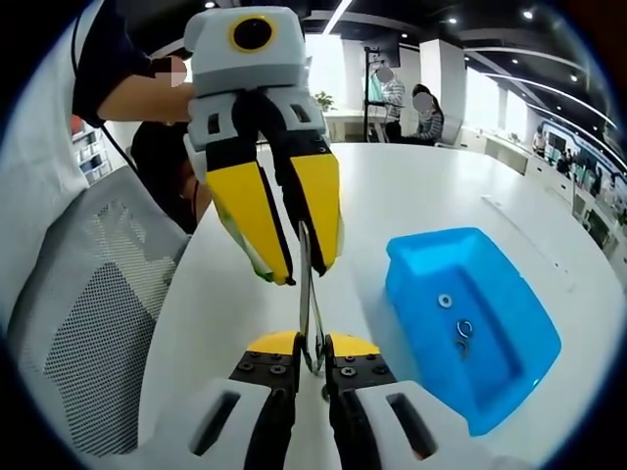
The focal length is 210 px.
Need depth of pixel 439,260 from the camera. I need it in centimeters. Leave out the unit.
18.9
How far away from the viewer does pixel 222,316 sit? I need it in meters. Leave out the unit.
0.175
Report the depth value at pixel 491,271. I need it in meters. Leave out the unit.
0.154
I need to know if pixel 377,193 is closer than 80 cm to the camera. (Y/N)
Y
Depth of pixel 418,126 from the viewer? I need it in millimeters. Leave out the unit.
1808
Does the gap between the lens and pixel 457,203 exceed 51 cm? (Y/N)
N
